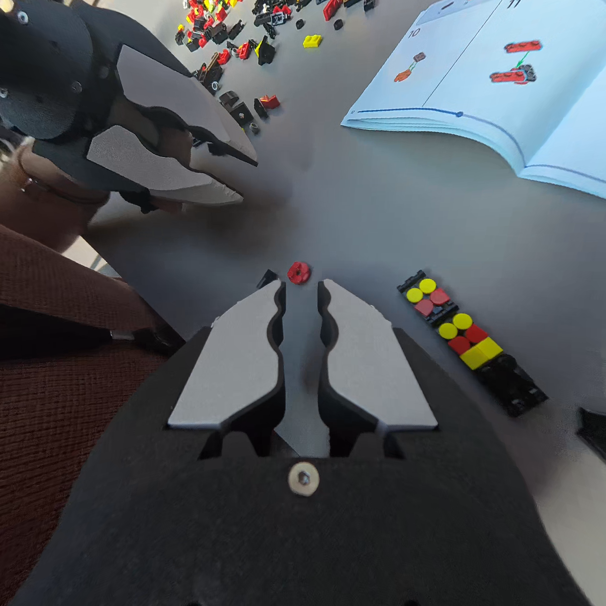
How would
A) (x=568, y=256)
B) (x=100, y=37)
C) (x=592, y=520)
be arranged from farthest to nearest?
(x=100, y=37) → (x=568, y=256) → (x=592, y=520)

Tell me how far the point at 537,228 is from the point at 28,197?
1.204 feet

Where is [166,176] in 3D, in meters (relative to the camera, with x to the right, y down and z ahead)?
(-0.084, -0.077, 0.156)

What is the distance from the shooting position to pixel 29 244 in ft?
0.615

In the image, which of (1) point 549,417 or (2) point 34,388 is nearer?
(1) point 549,417

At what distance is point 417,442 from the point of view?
0.060 metres

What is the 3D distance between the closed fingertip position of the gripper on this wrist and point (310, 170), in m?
0.109

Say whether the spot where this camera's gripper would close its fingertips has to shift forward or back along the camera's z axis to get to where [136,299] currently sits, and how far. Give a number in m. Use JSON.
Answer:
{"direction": "forward", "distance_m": 0.095}

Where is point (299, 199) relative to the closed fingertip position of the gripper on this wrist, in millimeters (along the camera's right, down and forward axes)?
(-2, -70, 54)

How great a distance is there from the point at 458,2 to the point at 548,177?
13.9 cm

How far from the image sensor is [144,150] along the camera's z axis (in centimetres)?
15.4

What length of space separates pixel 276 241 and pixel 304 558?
180 mm

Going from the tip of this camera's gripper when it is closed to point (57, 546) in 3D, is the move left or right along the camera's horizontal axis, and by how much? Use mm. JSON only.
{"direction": "left", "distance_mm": 42}

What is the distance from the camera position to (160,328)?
0.226 metres

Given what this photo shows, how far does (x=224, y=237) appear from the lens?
0.220 metres

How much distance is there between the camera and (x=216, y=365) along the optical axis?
0.078 metres

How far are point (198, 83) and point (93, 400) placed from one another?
19.8cm

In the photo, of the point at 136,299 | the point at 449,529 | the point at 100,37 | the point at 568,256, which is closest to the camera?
the point at 449,529

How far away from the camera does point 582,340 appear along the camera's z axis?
0.369 feet

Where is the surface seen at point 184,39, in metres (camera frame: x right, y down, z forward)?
(-0.158, -0.352, 0.339)

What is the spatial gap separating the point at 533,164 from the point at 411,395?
150 millimetres

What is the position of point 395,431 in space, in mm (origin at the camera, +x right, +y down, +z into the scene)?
(23, 31, 62)

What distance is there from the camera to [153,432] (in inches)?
2.37

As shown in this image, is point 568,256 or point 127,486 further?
point 568,256

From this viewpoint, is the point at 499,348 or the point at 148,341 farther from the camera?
the point at 148,341

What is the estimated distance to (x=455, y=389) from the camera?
0.072 meters

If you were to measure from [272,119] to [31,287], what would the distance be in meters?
0.226
